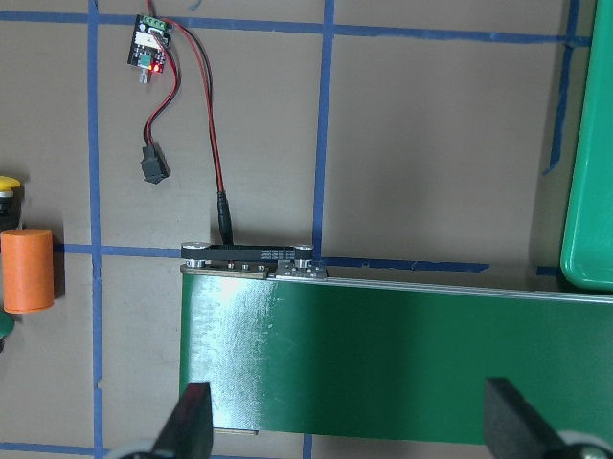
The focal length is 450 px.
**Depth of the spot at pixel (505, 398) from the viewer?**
13.0 centimetres.

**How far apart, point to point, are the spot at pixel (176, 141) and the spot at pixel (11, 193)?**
18.7 centimetres.

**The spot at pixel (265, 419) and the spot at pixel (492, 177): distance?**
33.7 centimetres.

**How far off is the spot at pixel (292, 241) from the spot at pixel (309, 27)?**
22.1 centimetres.

